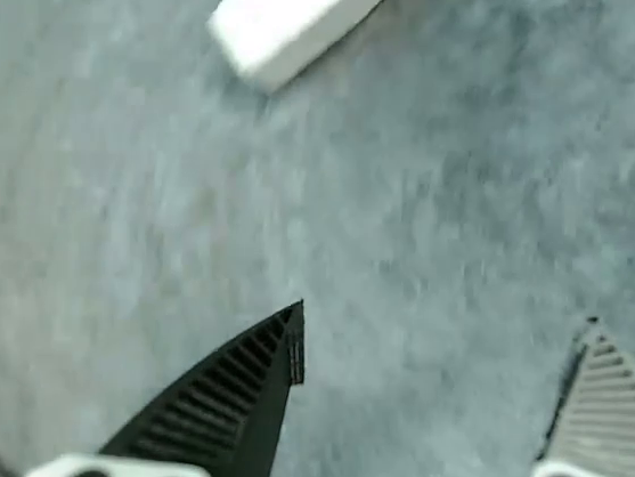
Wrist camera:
[request] For point (194, 348) and the white block at (298, 19), how much farther from the camera is the first? Tell me briefly.
[reply] Point (194, 348) is farther from the camera than the white block at (298, 19) by 0.053 m.
[request] Measure the straight-line distance from point (361, 1) to the white block at (298, 19). Tell me briefly.
[reply] From point (361, 1) to the white block at (298, 19) it is 0.021 m.
[request] Out of point (520, 253) and point (27, 54), which one is the farther away? Tell me briefly.
[reply] Ranking point (520, 253) and point (27, 54) by depth, the farther comes out as point (27, 54).
[request] How far is point (288, 138) from where the picture was taken? Tell me briefly.
[reply] The estimated depth of point (288, 138) from the camera is 0.178 m.
